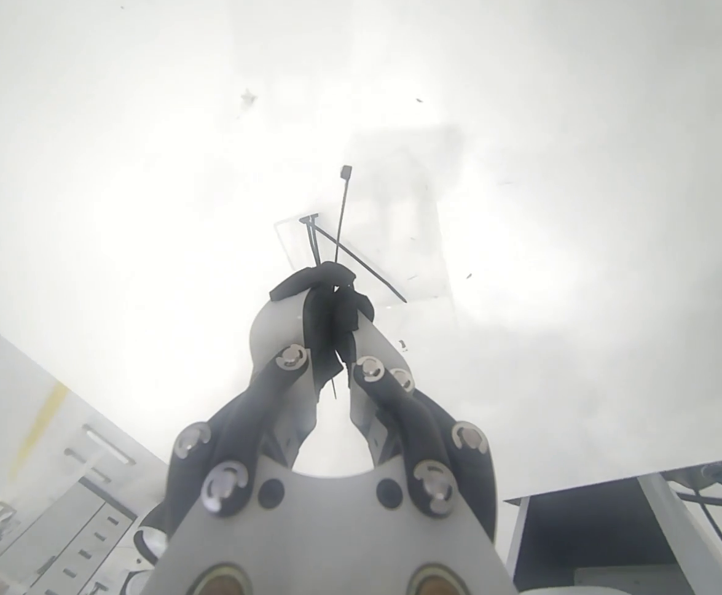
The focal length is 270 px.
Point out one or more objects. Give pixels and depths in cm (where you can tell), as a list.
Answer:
- white table (112,160): 20.9 cm
- clear flat tray (425,234)
- thin black zip tie (343,212)

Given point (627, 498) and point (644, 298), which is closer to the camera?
point (644, 298)

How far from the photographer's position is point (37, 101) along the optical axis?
197 mm

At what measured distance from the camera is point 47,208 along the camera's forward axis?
243 mm

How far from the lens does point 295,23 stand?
0.499 ft

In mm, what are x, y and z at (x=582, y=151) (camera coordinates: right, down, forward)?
(117, -78, 158)

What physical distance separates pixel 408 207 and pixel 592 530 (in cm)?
65.9

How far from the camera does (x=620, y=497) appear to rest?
473 millimetres

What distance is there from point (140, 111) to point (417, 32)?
0.197 metres

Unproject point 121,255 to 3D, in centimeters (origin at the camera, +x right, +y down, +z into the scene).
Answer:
(-24.1, -4.2, 25.1)

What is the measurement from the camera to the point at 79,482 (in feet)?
7.256

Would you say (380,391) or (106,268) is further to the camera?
(106,268)

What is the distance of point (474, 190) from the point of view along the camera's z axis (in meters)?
0.175

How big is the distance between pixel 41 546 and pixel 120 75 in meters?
3.485

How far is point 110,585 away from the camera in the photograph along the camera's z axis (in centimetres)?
189.6

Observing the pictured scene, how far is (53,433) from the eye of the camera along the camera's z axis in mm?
2074

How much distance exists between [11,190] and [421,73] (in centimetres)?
39.1

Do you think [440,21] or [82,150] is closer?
[440,21]
